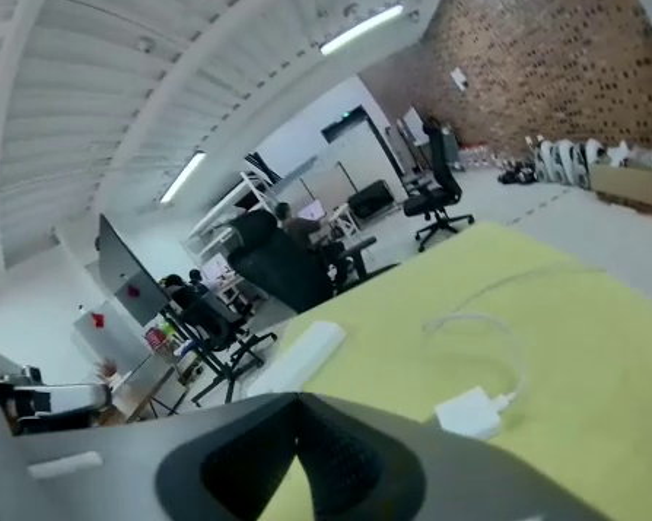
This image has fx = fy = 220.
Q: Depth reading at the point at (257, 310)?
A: That's 11.7 feet.
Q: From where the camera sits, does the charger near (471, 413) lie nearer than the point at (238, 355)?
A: yes
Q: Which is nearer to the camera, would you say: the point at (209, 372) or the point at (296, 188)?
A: The point at (209, 372).
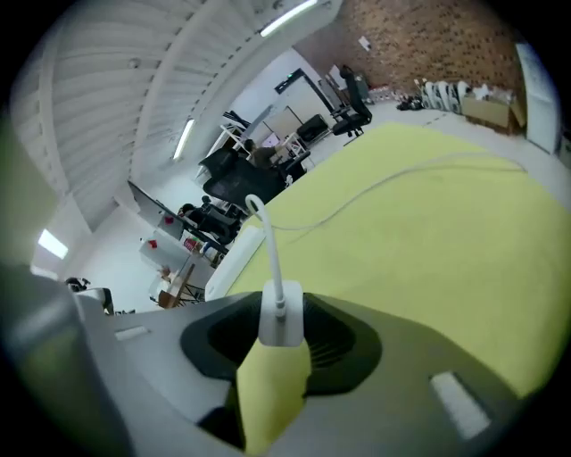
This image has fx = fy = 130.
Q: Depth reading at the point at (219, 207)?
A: That's 9.9 feet.
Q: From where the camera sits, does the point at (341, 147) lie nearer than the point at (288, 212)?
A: no
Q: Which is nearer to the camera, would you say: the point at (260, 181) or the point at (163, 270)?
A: The point at (260, 181).
